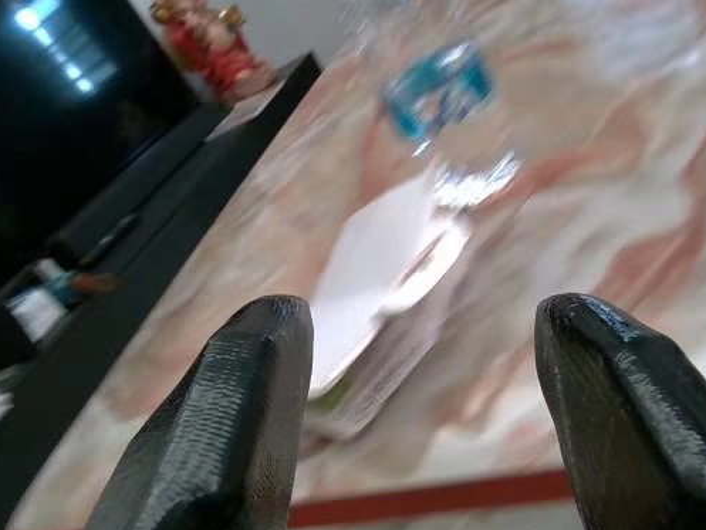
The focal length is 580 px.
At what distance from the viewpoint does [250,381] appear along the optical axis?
0.066 meters

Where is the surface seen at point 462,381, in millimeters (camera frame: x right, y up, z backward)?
(40, -42, -207)

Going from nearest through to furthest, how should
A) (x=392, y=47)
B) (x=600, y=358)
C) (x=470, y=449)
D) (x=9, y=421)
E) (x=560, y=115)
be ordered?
1. (x=600, y=358)
2. (x=470, y=449)
3. (x=392, y=47)
4. (x=560, y=115)
5. (x=9, y=421)

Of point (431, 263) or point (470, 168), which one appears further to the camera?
point (470, 168)

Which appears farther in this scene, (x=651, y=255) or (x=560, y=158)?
(x=560, y=158)

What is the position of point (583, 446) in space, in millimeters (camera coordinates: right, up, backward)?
(33, -26, -81)

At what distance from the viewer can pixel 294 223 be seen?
42.0cm

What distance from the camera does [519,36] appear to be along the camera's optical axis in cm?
47.7

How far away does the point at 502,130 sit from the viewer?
290 mm

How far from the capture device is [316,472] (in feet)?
0.682

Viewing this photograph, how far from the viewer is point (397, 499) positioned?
18.6 centimetres

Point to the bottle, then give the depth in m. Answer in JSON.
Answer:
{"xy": [436, 97], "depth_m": 0.266}

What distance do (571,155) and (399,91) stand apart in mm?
96

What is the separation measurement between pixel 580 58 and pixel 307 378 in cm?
35.8

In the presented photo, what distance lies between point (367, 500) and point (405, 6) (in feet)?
0.668

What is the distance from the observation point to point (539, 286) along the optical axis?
8.89 inches

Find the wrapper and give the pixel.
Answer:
(385, 266)

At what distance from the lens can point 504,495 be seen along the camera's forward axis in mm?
172

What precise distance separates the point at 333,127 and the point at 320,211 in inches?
6.95
